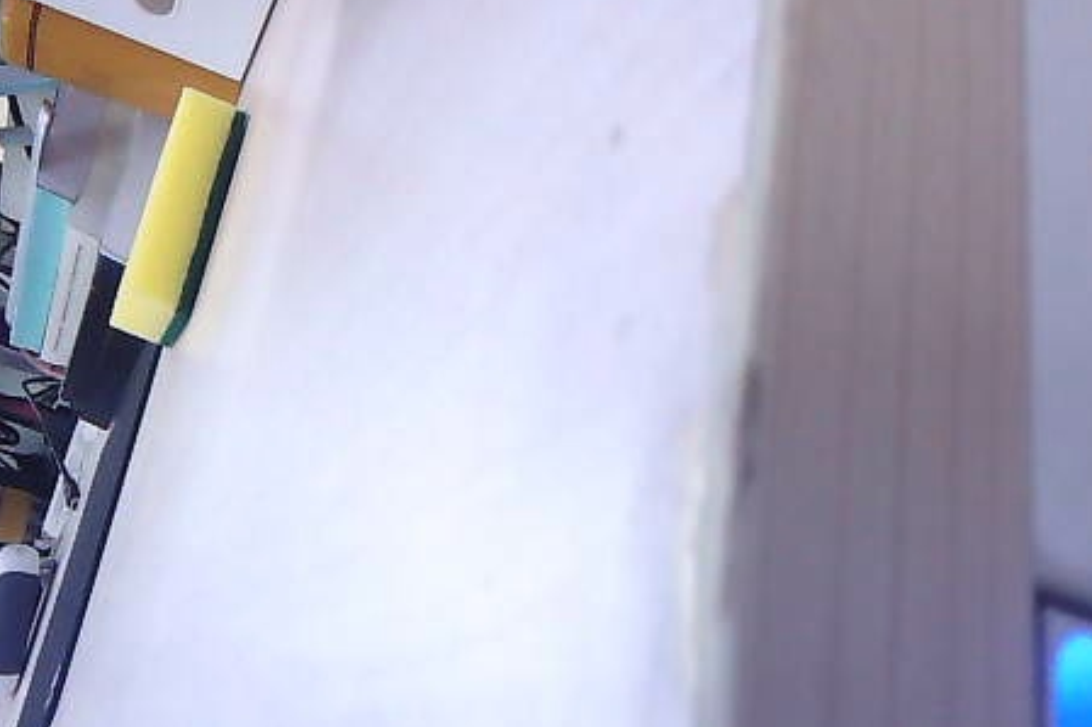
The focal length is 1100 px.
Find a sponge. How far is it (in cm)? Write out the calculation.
Pixel: (190, 183)
Endpoints: (144, 339), (216, 99)
Size in pixels = sqrt((216 - 144)**2 + (339 - 99)**2) = 251 px
True size ~ 11.5 cm
Depth = focal length * true size / size in pixels = 1100 * 11.5 / 251 = 50.4 cm
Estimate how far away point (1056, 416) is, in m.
0.074
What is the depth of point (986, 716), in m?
0.066
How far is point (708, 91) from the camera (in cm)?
8.3
